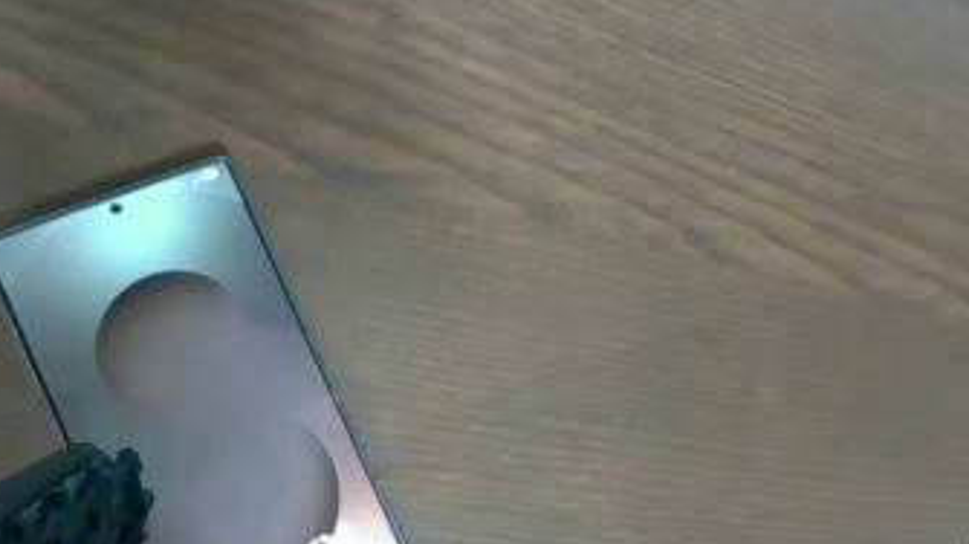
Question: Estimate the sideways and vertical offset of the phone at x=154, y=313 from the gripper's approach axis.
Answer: 125mm left, 94mm down

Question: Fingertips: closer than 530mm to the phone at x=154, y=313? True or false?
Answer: true

